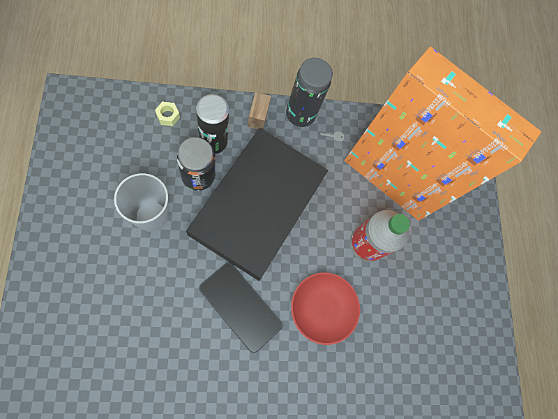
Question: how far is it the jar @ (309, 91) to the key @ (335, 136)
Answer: 152 mm

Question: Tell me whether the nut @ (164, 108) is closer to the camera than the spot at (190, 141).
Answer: no

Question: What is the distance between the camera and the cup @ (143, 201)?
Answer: 777 mm

